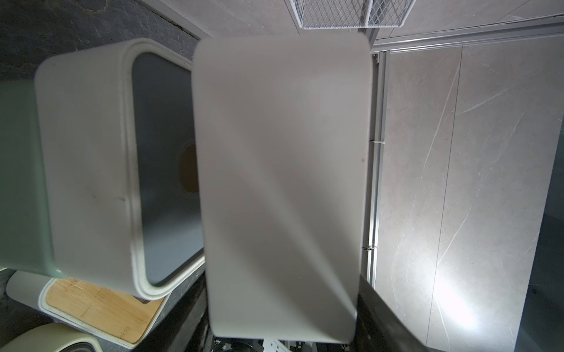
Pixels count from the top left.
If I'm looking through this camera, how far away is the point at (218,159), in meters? The point at (218,159) sits about 0.063 meters away.
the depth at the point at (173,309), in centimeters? Its depth is about 6.4 centimeters.
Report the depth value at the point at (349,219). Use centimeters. It's about 6.5 centimeters away.
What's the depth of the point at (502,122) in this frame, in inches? I'd estimate 22.9 inches.
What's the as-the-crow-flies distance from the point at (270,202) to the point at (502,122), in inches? approx 33.3 inches
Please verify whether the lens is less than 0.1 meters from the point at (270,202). Yes.
